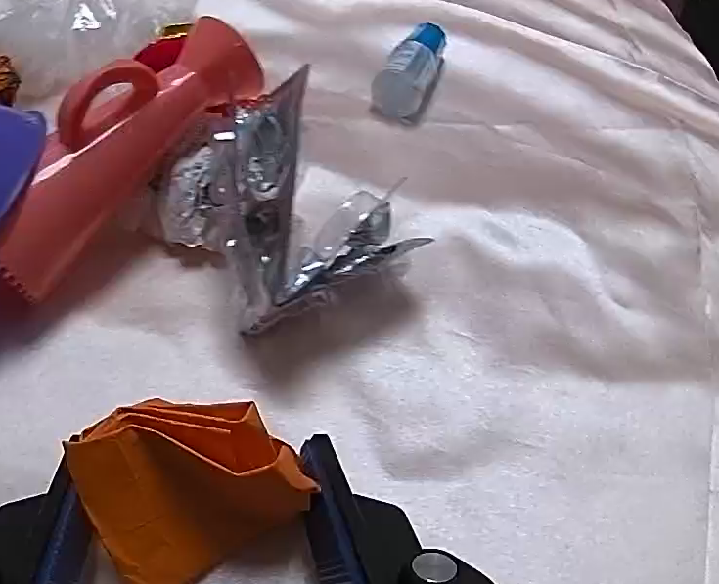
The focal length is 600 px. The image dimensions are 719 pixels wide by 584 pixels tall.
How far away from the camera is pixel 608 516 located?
0.130m

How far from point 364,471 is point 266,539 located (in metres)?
0.026

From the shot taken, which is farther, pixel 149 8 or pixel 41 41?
pixel 149 8

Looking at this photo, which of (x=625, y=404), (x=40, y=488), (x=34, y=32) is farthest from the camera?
(x=34, y=32)

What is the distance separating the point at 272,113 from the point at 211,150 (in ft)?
0.083

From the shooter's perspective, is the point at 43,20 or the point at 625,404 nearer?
the point at 625,404

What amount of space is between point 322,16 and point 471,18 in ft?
0.241

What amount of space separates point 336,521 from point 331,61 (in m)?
0.193

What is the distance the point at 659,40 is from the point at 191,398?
32.4cm

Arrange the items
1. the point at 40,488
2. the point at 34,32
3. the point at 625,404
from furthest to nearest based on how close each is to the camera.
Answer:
the point at 34,32 → the point at 625,404 → the point at 40,488

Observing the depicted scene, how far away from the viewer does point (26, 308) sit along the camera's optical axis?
14.3cm

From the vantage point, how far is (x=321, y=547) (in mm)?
96

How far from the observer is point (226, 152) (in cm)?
14.0

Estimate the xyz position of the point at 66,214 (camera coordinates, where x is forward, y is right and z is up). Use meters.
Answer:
(0.130, -0.069, 0.019)

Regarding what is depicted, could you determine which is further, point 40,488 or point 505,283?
point 505,283

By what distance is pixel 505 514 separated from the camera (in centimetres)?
12.8

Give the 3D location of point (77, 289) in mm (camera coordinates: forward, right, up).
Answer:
(150, -75, 1)

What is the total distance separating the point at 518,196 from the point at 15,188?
0.151m

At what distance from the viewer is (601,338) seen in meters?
0.163

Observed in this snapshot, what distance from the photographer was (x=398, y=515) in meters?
0.093

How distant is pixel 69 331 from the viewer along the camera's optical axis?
14.1 centimetres

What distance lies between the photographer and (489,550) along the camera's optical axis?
12.2 centimetres

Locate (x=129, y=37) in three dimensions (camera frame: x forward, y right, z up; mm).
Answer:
(200, -81, 97)
